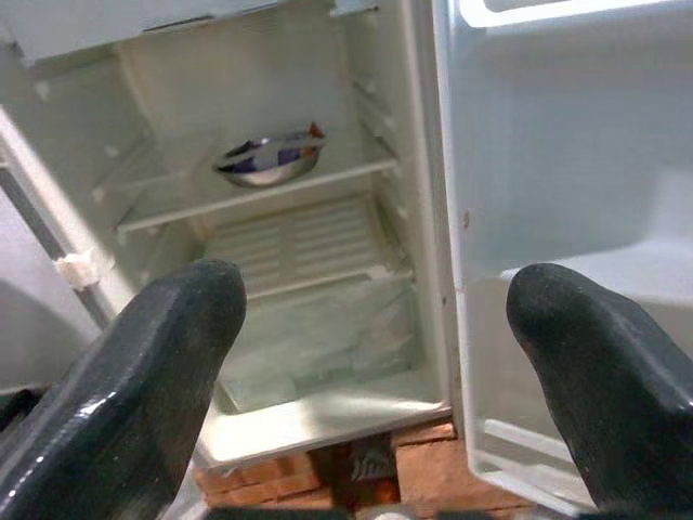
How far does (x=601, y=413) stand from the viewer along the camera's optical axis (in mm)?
71

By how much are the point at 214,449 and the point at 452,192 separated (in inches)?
23.84

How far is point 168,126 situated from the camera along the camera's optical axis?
75.9 centimetres

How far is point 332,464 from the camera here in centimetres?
92.8

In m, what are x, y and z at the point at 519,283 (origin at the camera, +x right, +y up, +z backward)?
(0.038, -0.006, -0.098)

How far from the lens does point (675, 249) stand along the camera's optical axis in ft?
1.213

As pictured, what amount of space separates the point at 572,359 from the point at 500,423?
49.8 cm

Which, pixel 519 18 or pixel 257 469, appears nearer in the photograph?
pixel 519 18

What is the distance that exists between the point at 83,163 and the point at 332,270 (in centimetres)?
35.8

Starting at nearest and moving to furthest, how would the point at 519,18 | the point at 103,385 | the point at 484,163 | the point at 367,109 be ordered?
the point at 103,385
the point at 519,18
the point at 484,163
the point at 367,109

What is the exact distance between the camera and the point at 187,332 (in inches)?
2.82

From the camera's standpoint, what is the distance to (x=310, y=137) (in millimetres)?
635

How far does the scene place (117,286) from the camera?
549mm

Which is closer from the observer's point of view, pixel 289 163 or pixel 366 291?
pixel 289 163

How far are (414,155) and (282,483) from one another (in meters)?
0.651

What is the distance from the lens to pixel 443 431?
2.436 feet

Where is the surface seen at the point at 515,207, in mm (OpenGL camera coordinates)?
(158, 48, -414)

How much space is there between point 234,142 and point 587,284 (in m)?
0.725

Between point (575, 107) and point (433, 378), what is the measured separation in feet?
1.693

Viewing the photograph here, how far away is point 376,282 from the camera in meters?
0.668

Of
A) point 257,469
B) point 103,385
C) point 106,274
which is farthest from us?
point 257,469

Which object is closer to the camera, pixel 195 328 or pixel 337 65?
pixel 195 328

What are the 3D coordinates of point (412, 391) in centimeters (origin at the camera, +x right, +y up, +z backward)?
(11.0, -23.2, -76.2)
